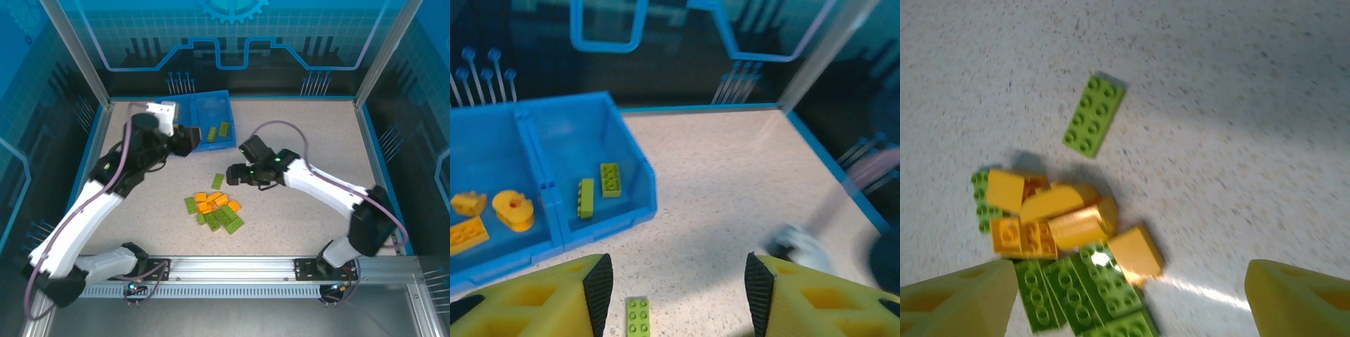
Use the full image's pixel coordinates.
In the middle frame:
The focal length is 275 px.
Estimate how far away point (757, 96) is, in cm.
85.7
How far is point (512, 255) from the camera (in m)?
0.351
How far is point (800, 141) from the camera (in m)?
0.798
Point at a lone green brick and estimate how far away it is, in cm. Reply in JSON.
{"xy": [637, 316], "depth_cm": 39.2}
